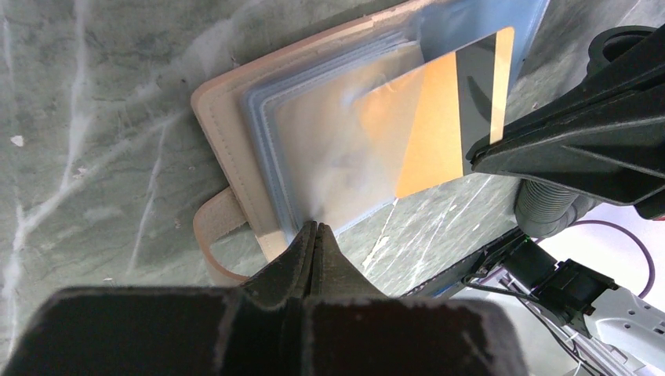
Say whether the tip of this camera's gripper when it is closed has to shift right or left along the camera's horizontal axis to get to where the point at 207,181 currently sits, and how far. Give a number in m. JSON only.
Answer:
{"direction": "left", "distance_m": 0.035}

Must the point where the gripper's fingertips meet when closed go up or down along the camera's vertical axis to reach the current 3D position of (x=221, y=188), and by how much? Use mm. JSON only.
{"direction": "up", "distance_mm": 18}

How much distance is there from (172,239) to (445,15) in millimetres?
125

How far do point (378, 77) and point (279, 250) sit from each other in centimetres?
8.5

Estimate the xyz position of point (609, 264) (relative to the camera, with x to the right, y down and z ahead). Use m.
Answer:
(0.571, 0.153, 0.687)

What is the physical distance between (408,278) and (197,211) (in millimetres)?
266

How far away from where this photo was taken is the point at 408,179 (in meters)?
0.165

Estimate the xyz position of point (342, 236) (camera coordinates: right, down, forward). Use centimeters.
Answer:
(0.6, 2.7, 19.5)

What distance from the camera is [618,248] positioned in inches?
26.36

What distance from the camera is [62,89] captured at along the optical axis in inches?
2.88

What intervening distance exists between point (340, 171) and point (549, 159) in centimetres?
9.9

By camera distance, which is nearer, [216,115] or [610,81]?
[216,115]

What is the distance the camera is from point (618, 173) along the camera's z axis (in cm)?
16.3

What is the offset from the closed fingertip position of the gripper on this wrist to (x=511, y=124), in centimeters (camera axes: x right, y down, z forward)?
(8.8, -4.7, 0.4)

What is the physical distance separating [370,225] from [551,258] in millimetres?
438

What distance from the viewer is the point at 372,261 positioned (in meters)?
0.249

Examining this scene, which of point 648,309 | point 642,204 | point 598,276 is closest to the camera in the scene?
point 642,204

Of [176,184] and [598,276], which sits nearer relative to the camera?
[176,184]

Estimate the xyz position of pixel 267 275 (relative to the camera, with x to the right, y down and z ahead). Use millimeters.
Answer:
(-17, 22, 89)

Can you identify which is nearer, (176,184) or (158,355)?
(158,355)

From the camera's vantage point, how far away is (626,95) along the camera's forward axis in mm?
130

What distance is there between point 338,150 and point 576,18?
0.173 meters

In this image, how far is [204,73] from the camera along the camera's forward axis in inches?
3.50

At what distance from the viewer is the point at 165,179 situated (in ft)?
0.337

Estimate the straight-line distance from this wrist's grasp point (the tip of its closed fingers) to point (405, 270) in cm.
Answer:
19.1

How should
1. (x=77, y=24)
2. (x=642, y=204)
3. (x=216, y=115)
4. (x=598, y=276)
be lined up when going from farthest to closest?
(x=598, y=276) > (x=642, y=204) > (x=216, y=115) > (x=77, y=24)

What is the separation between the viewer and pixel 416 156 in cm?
15.2
